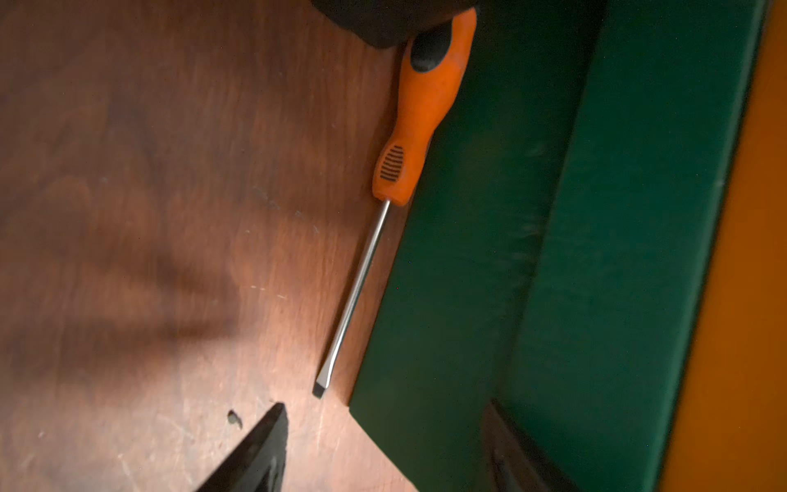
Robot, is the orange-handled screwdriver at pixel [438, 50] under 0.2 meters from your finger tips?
Yes.
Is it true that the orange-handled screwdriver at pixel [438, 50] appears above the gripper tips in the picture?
Yes.
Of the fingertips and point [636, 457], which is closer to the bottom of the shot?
Point [636, 457].
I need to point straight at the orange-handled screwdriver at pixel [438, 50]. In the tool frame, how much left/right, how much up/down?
0.022 meters right; 0.107 meters up.
